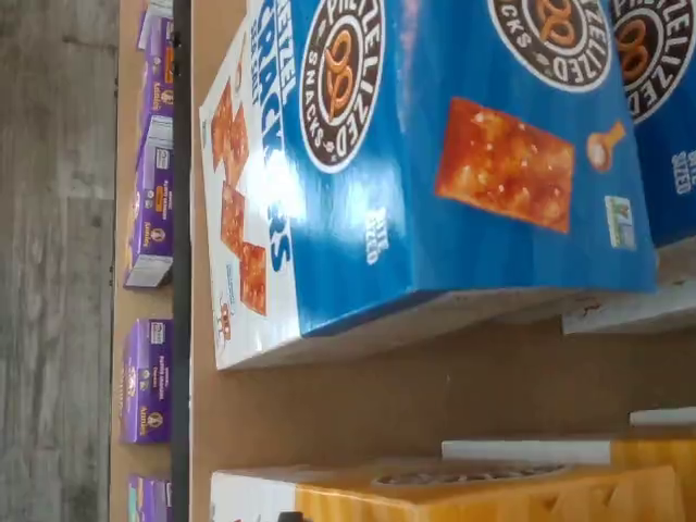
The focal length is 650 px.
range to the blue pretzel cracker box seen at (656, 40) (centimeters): 22.9
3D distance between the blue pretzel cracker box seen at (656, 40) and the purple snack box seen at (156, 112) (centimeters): 70.1
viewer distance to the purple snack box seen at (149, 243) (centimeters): 78.2
